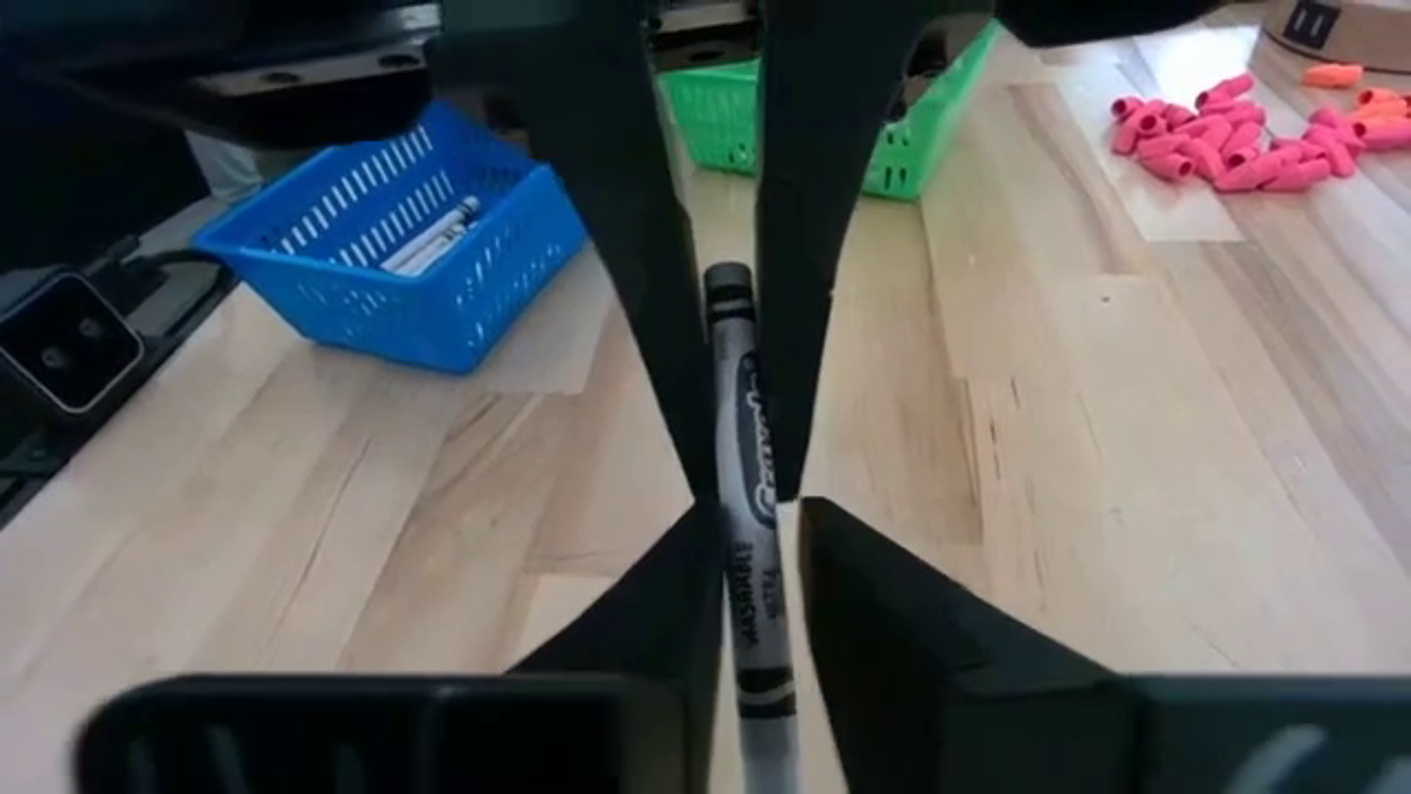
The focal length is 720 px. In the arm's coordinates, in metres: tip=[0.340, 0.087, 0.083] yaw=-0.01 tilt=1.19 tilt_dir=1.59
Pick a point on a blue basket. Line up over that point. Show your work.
Blue basket: at (397, 230)
Going straight down, the gripper lands at: (774, 764)
Error right in the image ≈ -0.164 m
Error up in the image ≈ 0.246 m
Image right, in the arm's axes = (cos(yaw), sin(yaw)) = (cos(-0.01), sin(-0.01)) = (1.000, -0.010)
Image up, in the arm's axes = (-sin(yaw), cos(yaw)) = (0.010, 1.000)
Move = error right × image right + error up × image up = -0.164 × (1.000, -0.010) + 0.246 × (0.010, 1.000) = (-0.162, 0.248) m
New position = tip + move = (0.340, 0.087) + (-0.162, 0.248) = (0.178, 0.335) m
Length of the move = √((-0.162)² + 0.248²) = 0.296 m
Lined up before the move (within 0.02 m)? 0.296 ≥ 0.02, so no
